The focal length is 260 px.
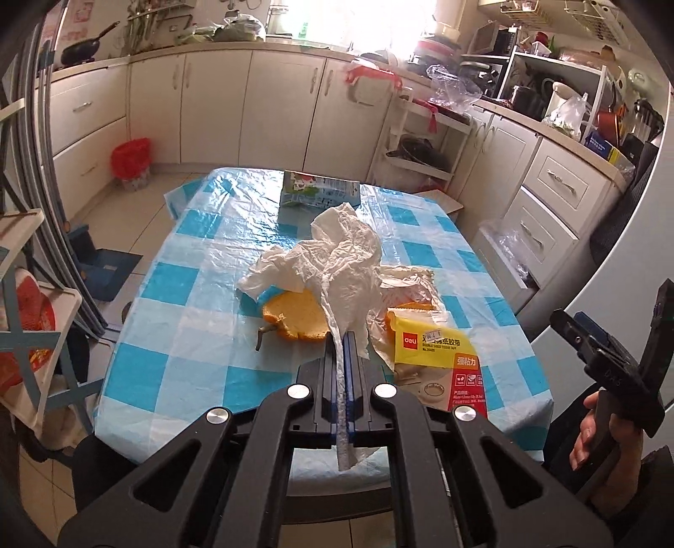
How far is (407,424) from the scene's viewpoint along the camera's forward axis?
0.06m

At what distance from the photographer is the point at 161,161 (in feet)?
3.87

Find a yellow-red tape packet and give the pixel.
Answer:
[442, 362]

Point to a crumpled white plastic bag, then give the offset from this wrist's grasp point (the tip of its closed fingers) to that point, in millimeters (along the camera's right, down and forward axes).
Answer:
(345, 261), offset (6, -42, 14)

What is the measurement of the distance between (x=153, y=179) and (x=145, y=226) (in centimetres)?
48.9

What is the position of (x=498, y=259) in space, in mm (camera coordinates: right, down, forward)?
(569, -54, 777)

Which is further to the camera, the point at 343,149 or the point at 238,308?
the point at 343,149

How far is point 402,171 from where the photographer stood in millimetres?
1159

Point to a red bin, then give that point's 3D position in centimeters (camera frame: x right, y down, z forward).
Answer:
[130, 160], at (-105.0, -58.4, 92.9)

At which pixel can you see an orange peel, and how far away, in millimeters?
[295, 316], 234 millimeters

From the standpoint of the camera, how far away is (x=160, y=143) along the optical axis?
1100 millimetres

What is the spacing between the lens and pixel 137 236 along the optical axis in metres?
0.85

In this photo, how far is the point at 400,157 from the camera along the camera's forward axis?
3.626 feet

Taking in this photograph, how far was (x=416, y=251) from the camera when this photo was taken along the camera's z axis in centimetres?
39.4

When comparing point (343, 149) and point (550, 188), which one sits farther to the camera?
point (343, 149)

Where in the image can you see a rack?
[28, 341]

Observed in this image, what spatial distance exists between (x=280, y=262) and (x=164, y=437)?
0.611 ft

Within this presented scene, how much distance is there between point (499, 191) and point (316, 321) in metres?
1.01

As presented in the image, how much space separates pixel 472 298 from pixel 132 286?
0.94m

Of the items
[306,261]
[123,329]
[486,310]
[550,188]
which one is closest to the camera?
[306,261]

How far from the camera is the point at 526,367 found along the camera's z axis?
0.26 meters

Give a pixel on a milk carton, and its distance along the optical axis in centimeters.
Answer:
(320, 194), 38.3 centimeters

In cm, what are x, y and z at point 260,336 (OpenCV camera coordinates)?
(-6.1, 5.1, 20.6)
